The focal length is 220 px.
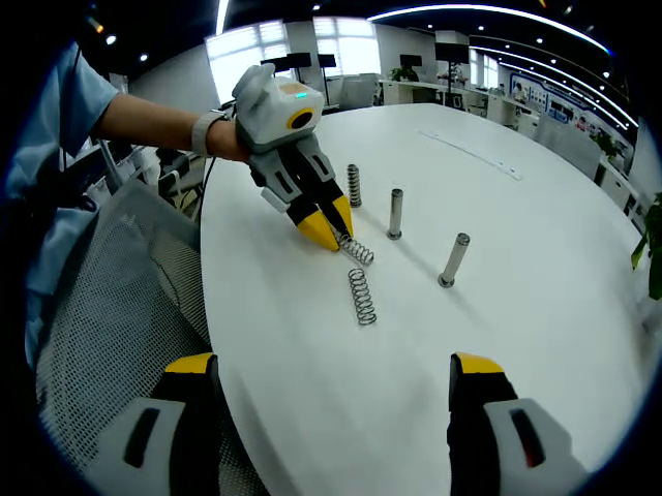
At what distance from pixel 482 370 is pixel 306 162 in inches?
9.25

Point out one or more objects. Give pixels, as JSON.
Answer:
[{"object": "mesh chair", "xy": [103, 309]}]

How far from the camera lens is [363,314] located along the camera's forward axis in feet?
0.599

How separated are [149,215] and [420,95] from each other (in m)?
4.292

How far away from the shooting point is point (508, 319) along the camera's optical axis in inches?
6.11

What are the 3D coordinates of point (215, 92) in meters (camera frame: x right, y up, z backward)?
(-2.273, 3.111, -2.794)

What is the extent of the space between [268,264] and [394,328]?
155 millimetres

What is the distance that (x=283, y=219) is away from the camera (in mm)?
297

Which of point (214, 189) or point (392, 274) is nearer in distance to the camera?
point (392, 274)

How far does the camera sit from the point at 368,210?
11.33 inches

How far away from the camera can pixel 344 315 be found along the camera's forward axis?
0.621 ft

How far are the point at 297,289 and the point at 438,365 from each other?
149 mm

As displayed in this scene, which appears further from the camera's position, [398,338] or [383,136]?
[383,136]

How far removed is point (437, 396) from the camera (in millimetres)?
129

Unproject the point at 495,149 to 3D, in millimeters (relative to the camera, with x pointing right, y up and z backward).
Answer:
(449, 299, -432)

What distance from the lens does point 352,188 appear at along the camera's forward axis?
0.275 meters

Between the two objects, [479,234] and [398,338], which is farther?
[479,234]

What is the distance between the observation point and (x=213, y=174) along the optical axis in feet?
1.615
